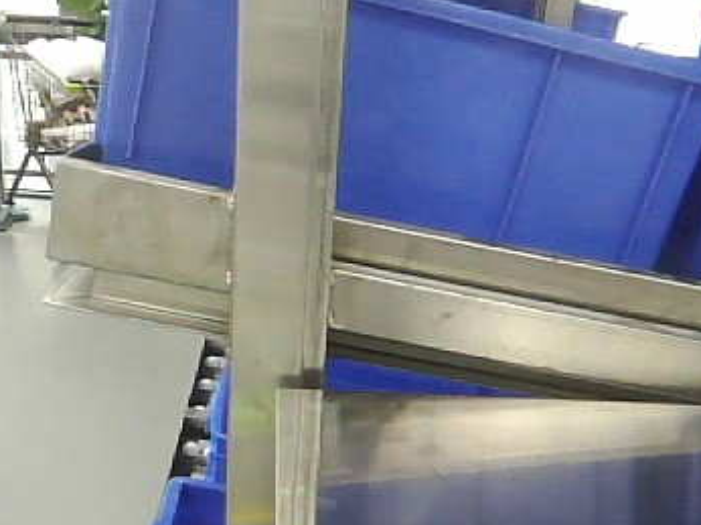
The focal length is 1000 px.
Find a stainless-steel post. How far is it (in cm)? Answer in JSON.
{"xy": [292, 3], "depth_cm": 56.2}
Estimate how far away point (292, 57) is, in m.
0.572
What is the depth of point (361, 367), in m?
0.719
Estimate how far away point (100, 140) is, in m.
0.743
